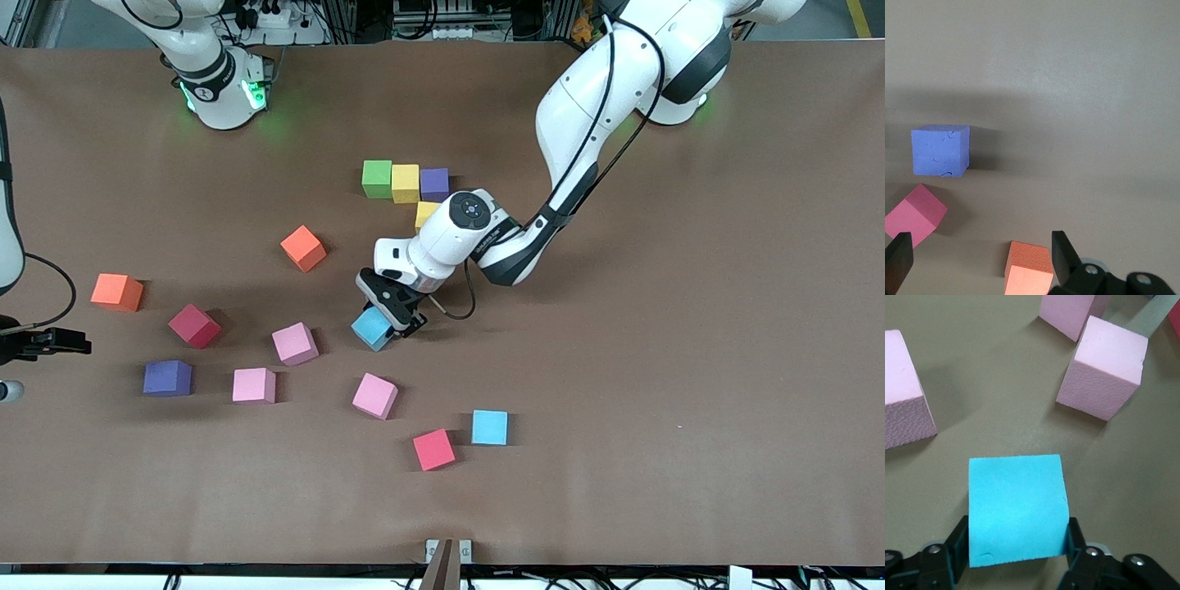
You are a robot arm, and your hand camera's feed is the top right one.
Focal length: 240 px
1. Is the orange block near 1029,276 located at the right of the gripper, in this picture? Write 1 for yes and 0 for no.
1
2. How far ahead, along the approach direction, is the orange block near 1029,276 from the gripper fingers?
14.9 centimeters
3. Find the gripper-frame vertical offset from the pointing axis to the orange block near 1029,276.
down 13.7 centimeters
